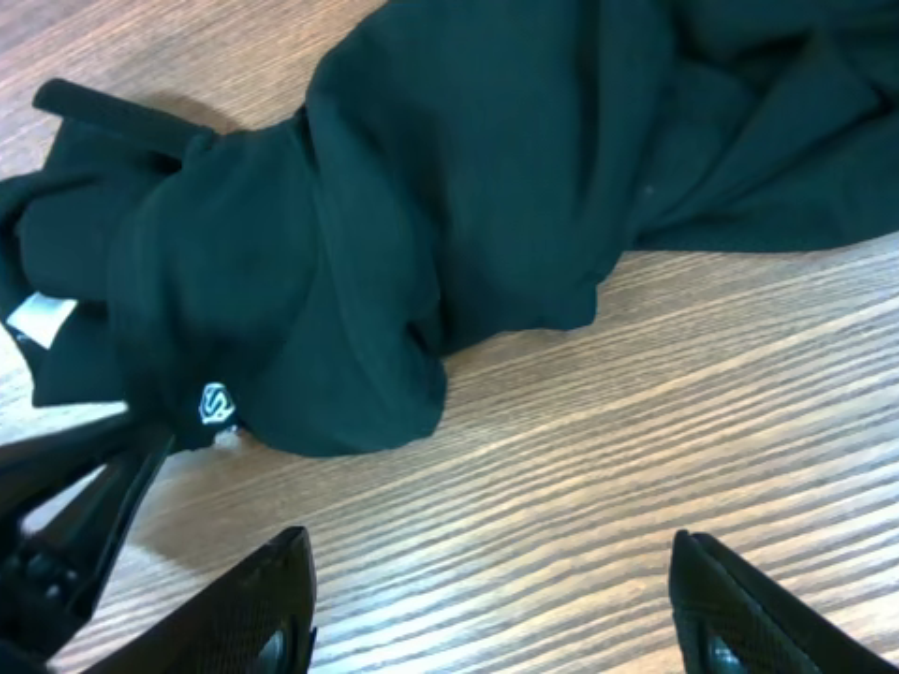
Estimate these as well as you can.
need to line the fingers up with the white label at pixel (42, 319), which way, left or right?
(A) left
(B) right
A
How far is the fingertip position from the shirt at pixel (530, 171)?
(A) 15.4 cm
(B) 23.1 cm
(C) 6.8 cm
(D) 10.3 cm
A
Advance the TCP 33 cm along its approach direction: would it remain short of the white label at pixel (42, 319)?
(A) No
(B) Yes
A
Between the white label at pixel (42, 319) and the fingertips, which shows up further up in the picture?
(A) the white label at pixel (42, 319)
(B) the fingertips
A
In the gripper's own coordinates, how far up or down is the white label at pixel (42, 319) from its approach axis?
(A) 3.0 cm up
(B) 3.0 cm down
B
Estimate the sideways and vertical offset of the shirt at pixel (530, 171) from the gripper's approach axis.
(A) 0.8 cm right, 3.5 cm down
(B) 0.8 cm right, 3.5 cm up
B
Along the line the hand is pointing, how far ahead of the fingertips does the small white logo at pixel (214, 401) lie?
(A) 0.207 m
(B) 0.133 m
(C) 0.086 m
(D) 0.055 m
B
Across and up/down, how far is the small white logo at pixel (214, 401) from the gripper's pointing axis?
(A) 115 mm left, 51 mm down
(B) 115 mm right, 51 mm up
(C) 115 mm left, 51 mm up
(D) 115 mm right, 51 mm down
A
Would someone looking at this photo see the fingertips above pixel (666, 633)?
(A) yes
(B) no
A
